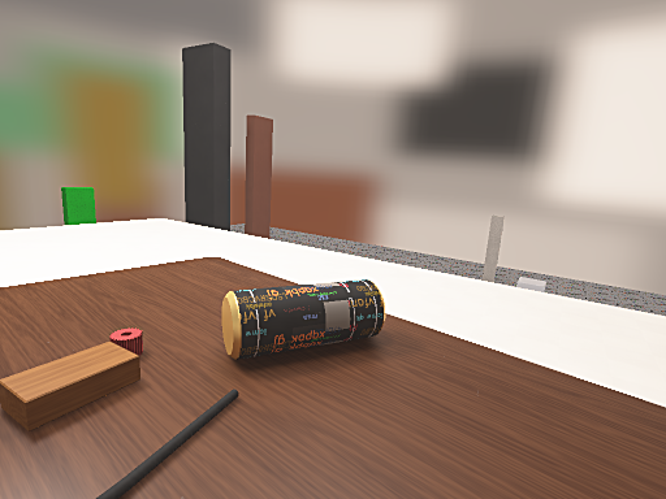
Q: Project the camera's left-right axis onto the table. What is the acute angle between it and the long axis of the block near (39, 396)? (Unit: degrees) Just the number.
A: 59
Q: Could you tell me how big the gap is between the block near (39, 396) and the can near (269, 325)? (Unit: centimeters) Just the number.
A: 6.1
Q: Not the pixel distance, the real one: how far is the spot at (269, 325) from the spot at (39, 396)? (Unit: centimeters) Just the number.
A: 13.8
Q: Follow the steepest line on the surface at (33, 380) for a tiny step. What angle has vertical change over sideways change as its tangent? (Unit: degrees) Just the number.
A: 0
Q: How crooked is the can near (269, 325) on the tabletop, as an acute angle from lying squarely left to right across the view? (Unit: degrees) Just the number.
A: 27
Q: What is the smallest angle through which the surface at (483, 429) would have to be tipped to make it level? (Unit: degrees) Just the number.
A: 0
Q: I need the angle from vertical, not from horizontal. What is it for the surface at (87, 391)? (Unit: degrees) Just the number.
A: 0
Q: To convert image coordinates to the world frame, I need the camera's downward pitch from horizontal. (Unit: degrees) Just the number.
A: 12
